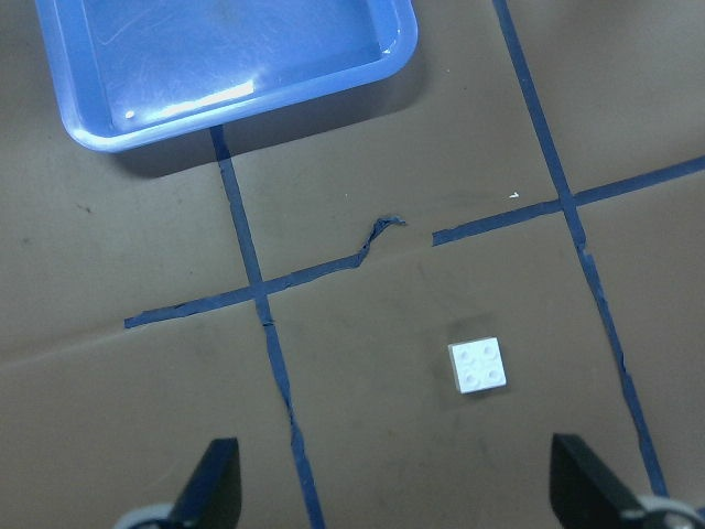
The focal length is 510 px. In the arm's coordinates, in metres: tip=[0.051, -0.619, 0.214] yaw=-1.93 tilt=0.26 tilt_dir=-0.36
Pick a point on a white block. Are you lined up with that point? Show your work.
White block: at (478, 368)
Going straight down, the gripper lands at: (373, 388)
Error right in the image ≈ 0.071 m
Error up in the image ≈ 0.014 m
Image right, in the arm's axes = (cos(yaw), sin(yaw)) = (cos(-1.93), sin(-1.93)) = (-0.352, -0.936)
Image up, in the arm's axes = (-sin(yaw), cos(yaw)) = (0.936, -0.352)
Move = error right * image right + error up * image up = 0.071 * (-0.352, -0.936) + 0.014 * (0.936, -0.352) = (-0.012, -0.071) m
Target = tip + move = (0.051, -0.619) + (-0.012, -0.071) = (0.039, -0.690) m
Distance to move = sqrt((-0.012)^2 + (-0.071)^2) = 0.072 m
Lined up (within 0.02 m)? 0.072 >= 0.02, so no
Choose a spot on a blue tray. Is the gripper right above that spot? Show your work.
Blue tray: at (148, 71)
Going straight down, the gripper lands at: (373, 388)
Error right in the image ≈ -0.170 m
Error up in the image ≈ 0.246 m
Image right, in the arm's axes = (cos(yaw), sin(yaw)) = (cos(-1.93), sin(-1.93)) = (-0.352, -0.936)
Image up, in the arm's axes = (-sin(yaw), cos(yaw)) = (0.936, -0.352)
Move = error right * image right + error up * image up = -0.170 * (-0.352, -0.936) + 0.246 * (0.936, -0.352) = (0.290, 0.073) m
Target = tip + move = (0.051, -0.619) + (0.290, 0.073) = (0.341, -0.546) m
Distance to move = sqrt(0.290^2 + 0.073^2) = 0.299 m
Lined up (within 0.02 m)? 0.299 >= 0.02, so no
